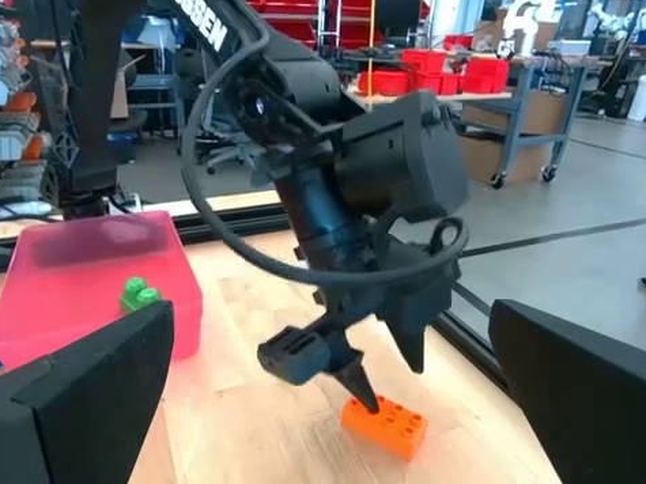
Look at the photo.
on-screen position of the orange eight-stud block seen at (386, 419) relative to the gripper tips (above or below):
below
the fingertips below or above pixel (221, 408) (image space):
above
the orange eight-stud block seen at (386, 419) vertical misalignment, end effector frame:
down by 20.1 centimeters
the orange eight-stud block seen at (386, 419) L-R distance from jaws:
right by 6.6 centimeters
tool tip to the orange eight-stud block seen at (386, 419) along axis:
18.5 centimeters
